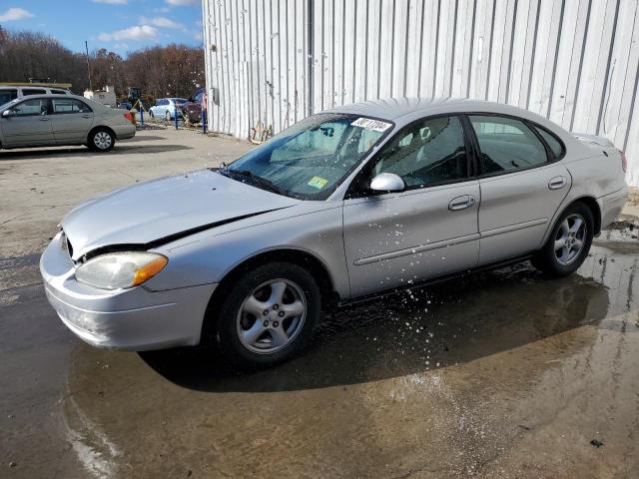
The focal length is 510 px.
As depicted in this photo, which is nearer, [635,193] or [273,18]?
[635,193]

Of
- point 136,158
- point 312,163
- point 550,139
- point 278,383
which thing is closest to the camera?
point 278,383

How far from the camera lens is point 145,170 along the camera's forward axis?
1065 cm

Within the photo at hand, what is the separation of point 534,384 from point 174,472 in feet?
6.56

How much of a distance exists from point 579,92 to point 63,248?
23.8 ft

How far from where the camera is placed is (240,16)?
15133 mm

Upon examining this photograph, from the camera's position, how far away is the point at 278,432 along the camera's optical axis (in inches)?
99.1

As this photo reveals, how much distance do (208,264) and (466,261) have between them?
1941mm

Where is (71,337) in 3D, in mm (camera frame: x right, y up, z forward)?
(-1697, -673, 3477)

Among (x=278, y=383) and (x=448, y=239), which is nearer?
(x=278, y=383)

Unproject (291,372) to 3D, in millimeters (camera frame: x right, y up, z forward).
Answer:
(-169, -790, 3014)

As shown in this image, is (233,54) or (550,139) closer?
(550,139)

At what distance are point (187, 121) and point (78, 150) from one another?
1054cm

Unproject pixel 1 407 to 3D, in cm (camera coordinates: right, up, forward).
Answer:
(-169, -89, 270)

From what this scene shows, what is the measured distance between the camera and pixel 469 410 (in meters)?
2.68

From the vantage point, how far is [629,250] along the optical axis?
5340 millimetres

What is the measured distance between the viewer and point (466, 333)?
11.5 feet

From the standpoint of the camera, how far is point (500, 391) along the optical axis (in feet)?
9.32

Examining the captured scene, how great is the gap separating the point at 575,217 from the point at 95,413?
391 centimetres

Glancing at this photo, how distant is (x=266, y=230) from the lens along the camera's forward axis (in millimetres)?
2834

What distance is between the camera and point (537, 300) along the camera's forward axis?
404cm

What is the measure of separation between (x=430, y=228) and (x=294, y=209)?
99 cm

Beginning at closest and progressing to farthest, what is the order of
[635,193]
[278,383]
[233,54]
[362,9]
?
[278,383] → [635,193] → [362,9] → [233,54]
